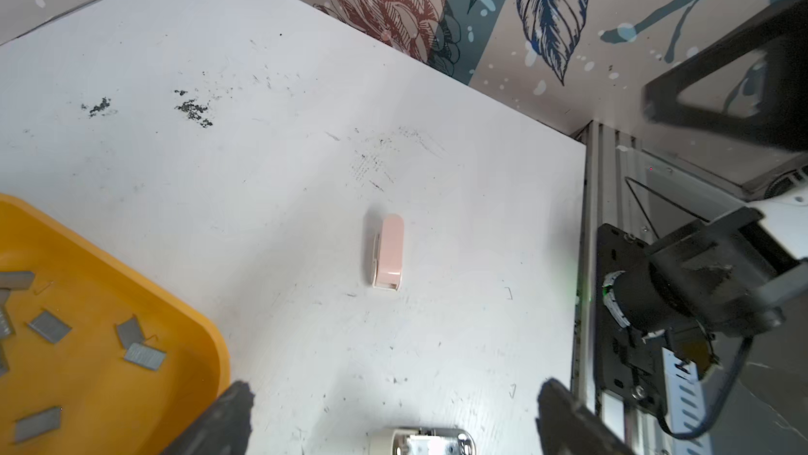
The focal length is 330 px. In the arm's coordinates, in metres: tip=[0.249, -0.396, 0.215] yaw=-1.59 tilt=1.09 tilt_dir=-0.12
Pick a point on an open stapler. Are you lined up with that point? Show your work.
Open stapler: at (421, 450)
Spot straight below the gripper: (339, 433)
Error right in the image ≈ 0.057 m
Error up in the image ≈ -0.011 m
Image right, in the arm's axes = (cos(yaw), sin(yaw)) = (cos(-1.59), sin(-1.59)) = (-0.019, -1.000)
Image up, in the arm's axes = (-sin(yaw), cos(yaw)) = (1.000, -0.019)
Move = error right * image right + error up * image up = 0.057 * (-0.019, -1.000) + (-0.011) * (1.000, -0.019) = (-0.012, -0.057) m
Target = tip + move = (0.249, -0.396) + (-0.012, -0.057) = (0.237, -0.453) m
Length of the move = sqrt((-0.012)^2 + (-0.057)^2) = 0.058 m
Lined up (within 0.02 m)? 0.058 >= 0.02, so no
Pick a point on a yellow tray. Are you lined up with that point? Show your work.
Yellow tray: at (211, 342)
Spot straight below the gripper: (339, 433)
Error right in the image ≈ -0.092 m
Error up in the image ≈ 0.044 m
Image right, in the arm's axes = (cos(yaw), sin(yaw)) = (cos(-1.59), sin(-1.59)) = (-0.019, -1.000)
Image up, in the arm's axes = (-sin(yaw), cos(yaw)) = (1.000, -0.019)
Move = error right * image right + error up * image up = -0.092 * (-0.019, -1.000) + 0.044 * (1.000, -0.019) = (0.046, 0.091) m
Target = tip + move = (0.249, -0.396) + (0.046, 0.091) = (0.295, -0.305) m
Length of the move = sqrt(0.046^2 + 0.091^2) = 0.102 m
Lined up (within 0.02 m)? 0.102 >= 0.02, so no
